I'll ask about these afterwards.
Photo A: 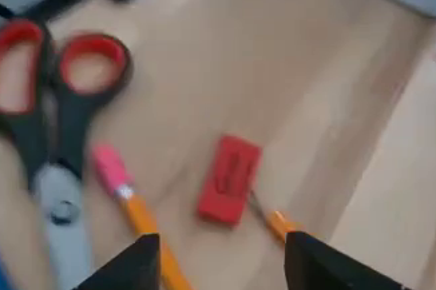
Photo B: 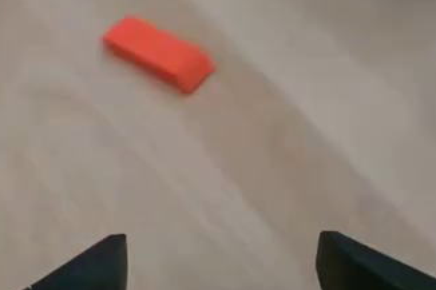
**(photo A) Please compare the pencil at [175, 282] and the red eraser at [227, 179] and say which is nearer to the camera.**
The pencil

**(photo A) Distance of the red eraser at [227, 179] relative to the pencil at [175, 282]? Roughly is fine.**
Around 54 mm

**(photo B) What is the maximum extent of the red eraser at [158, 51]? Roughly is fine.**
Around 48 mm

